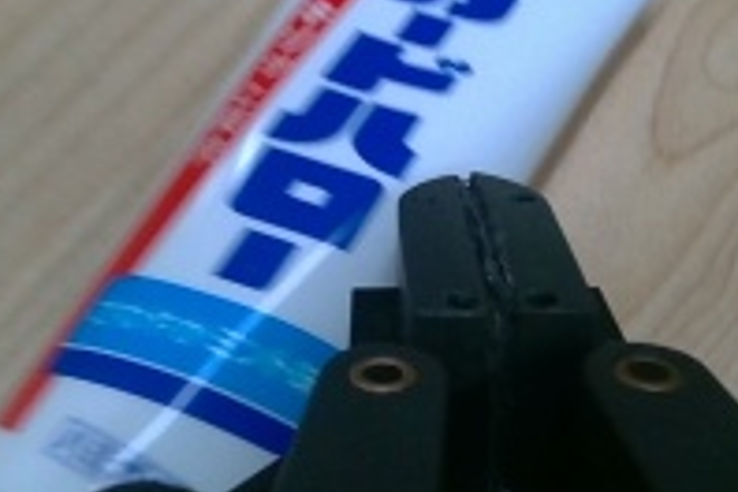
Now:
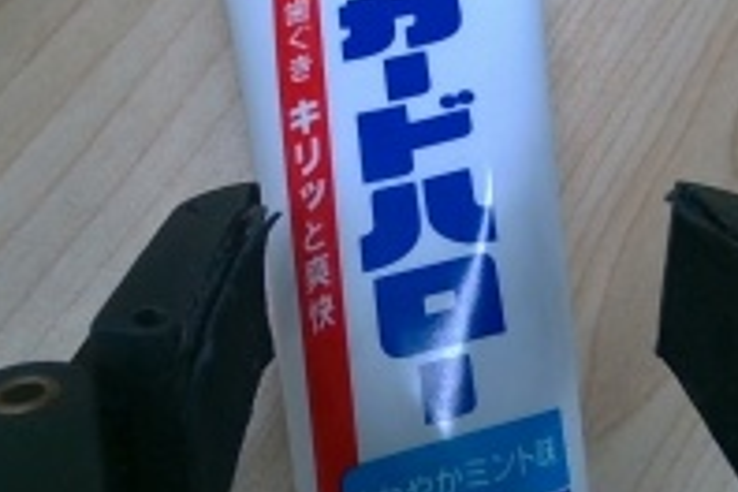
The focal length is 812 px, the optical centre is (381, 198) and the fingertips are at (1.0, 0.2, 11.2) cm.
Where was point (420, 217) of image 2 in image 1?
[345, 125]
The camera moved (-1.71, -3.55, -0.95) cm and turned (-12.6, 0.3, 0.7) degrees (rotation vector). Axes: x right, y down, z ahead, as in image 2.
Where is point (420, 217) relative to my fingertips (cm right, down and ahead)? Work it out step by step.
Same point in image 1: (345, 125)
Lens distortion: small
With the camera's turn undone = (345, 125) rotated by (12.6, -0.3, -0.7) degrees = (337, -61)
Parallax in y = -61 - 217 = -278 px
Pixels from centre = -61 - 198 = -259 px
Depth = (focal length · move down - pixels from centre · move ahead) / parallax = (812 · (-3.55) - (-259) · (-0.95)) / (-278) = (-2882.6 - 246.05) / (-278) = -3128.65 / (-278) = 11.3 cm
Right of the camera = (x - centre x) · depth / focal length = (420 - 381) · 11.3 / 812 = 0.5 cm
Down from the camera = (y - centre y) · depth / focal length = (217 - 198) · 11.3 / 812 = 0.3 cm
Offset = (right, down, depth) - fingertips = (0.5, 0.3, 11.3) - (1.0, 0.2, 11.2) = (-0.5, 0.1, 0.1) cm
Would the fingertips close on that exact spot? yes
